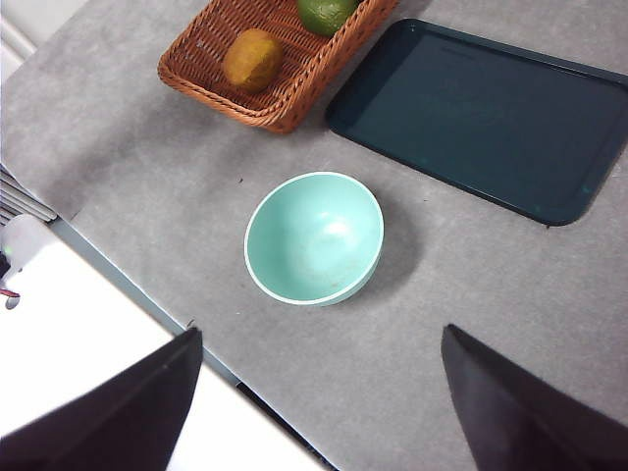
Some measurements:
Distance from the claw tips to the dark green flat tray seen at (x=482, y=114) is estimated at 0.369 metres.
